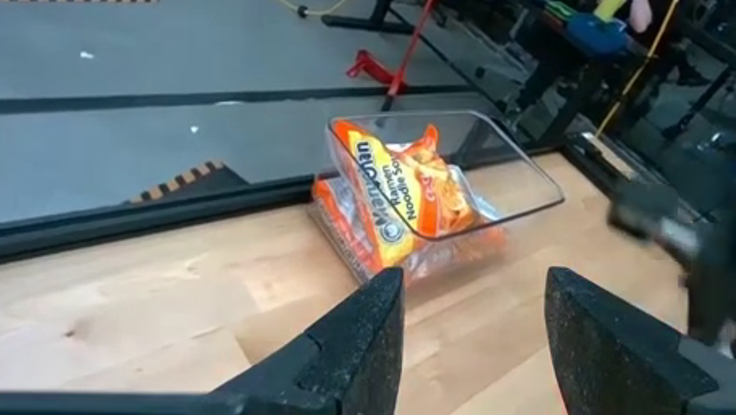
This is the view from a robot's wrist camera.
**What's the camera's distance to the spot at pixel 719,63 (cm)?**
288 cm

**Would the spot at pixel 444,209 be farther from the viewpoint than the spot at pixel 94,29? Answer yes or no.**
no

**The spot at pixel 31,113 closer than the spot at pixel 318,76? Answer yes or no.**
yes

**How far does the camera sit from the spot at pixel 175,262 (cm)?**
42 cm

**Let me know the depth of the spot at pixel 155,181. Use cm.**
159 cm

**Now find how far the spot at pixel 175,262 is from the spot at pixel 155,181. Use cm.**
127 cm

